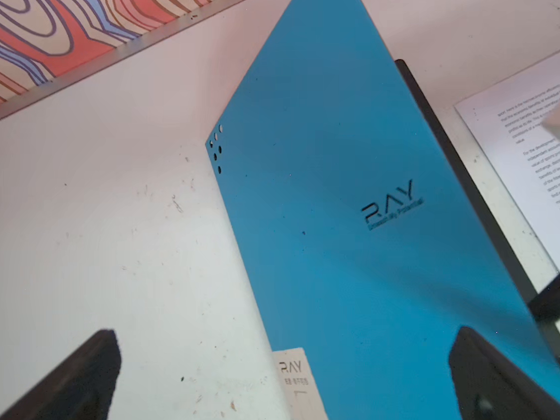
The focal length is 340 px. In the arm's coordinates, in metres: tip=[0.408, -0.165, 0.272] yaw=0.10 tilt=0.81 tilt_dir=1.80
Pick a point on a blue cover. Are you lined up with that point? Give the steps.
Blue cover: pixel (373, 265)
Spot straight below the gripper: (307, 310)
Gap right in the image ~ 0.045 m
Gap up in the image ~ 0.029 m
Image right, in the arm's axes = (cos(yaw), sin(yaw)) = (cos(0.10), sin(0.10)) = (0.995, 0.100)
Image up, in the arm's axes = (-sin(yaw), cos(yaw)) = (-0.100, 0.995)
Move = gap right * image right + gap up * image up = 0.045 * (0.995, 0.100) + 0.029 * (-0.100, 0.995) = (0.042, 0.033) m
Goal = tip + move = (0.408, -0.165) + (0.042, 0.033) = (0.450, -0.132) m
Distance to move = sqrt(0.042**2 + 0.033**2) = 0.053 m
Lined up (within 0.02 m)? 0.053 >= 0.02, so no
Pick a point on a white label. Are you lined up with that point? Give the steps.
White label: pixel (310, 417)
Spot straight below the gripper: (307, 310)
Gap right in the image ~ -0.003 m
Gap up in the image ~ -0.080 m
Image right, in the arm's axes = (cos(yaw), sin(yaw)) = (cos(0.10), sin(0.10)) = (0.995, 0.100)
Image up, in the arm's axes = (-sin(yaw), cos(yaw)) = (-0.100, 0.995)
Move = gap right * image right + gap up * image up = -0.003 * (0.995, 0.100) + (-0.080) * (-0.100, 0.995) = (0.005, -0.080) m
Goal = tip + move = (0.408, -0.165) + (0.005, -0.080) = (0.413, -0.245) m
Distance to move = sqrt(0.005**2 + (-0.080)**2) = 0.080 m
Lined up (within 0.02 m)? 0.080 >= 0.02, so no
